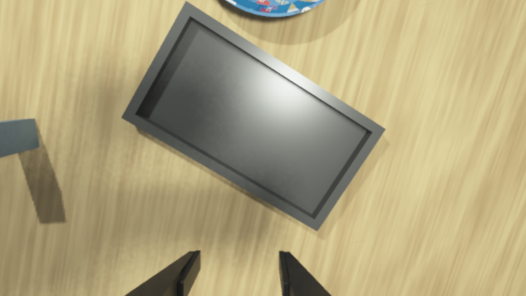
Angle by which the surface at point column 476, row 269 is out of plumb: 90 deg
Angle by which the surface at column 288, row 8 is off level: 63 deg
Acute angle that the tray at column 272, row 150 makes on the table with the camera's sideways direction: 32 deg
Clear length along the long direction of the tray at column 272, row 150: 16.9 cm
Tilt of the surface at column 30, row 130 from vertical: 0 deg
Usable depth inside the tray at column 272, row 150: 1.2 cm
